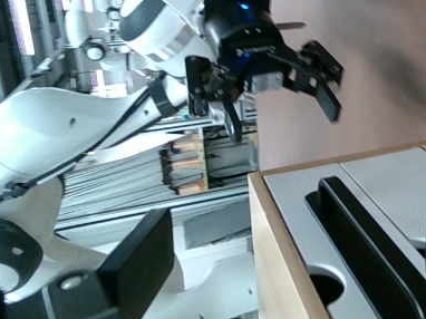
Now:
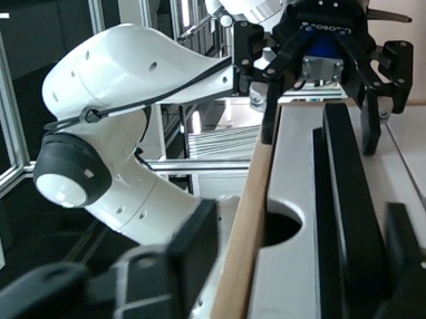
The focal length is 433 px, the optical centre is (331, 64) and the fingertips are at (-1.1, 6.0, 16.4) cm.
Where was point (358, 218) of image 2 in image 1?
[396, 259]
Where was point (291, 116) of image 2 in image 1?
[277, 185]
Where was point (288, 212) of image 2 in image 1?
[326, 273]
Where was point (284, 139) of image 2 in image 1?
[286, 209]
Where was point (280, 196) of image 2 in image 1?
[314, 260]
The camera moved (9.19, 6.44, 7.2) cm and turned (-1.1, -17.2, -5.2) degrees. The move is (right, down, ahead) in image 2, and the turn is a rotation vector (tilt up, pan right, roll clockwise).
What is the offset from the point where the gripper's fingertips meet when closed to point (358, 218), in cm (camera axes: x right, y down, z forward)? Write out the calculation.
Match in image 1: (396, 259)
Lens distortion: small
Corrected for the turn = (396, 259) rotated by (1.1, 17.2, 5.2) degrees = (518, 278)
Parallax in x = 518 - 358 = 160 px
Pixels from centre = 518 - 331 = 187 px
Depth = (focal length * move right - pixels from centre * move ahead) / parallax = (433 * 9.19 - 187 * 7.2) / 160 = (3979.27 - 1346.4) / 160 = 2632.87 / 160 = 16.5 cm
Right of the camera = (x - centre x) * depth / focal length = (358 - 331) * 16.5 / 433 = 1.0 cm
Down from the camera = (y - centre y) * depth / focal length = (218 - 64) * 16.5 / 433 = 5.9 cm
Offset = (right, down, depth) - fingertips = (1.0, 5.9, 16.5) - (-1.1, 6.0, 16.4) = (2.1, -0.1, 0.1) cm
Would the fingertips close on that exact spot? maybe
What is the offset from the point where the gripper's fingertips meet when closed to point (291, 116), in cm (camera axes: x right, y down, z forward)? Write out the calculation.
Match in image 1: (277, 185)
Lens distortion: small
Corrected for the turn = (277, 185) rotated by (1.1, 17.2, 5.2) degrees = (397, 177)
Parallax in x = 397 - 291 = 106 px
Pixels from centre = 397 - 331 = 66 px
Depth = (focal length * move right - pixels from centre * move ahead) / parallax = (433 * 9.19 - 66 * 7.2) / 106 = (3979.27 - 475.2) / 106 = 3504.07 / 106 = 33.1 cm
Right of the camera = (x - centre x) * depth / focal length = (291 - 331) * 33.1 / 433 = -3.1 cm
Down from the camera = (y - centre y) * depth / focal length = (116 - 64) * 33.1 / 433 = 4.0 cm
Offset = (right, down, depth) - fingertips = (-3.1, 4.0, 33.1) - (-1.1, 6.0, 16.4) = (-2.0, -2.0, 16.7) cm
Would the fingertips close on that exact spot? no
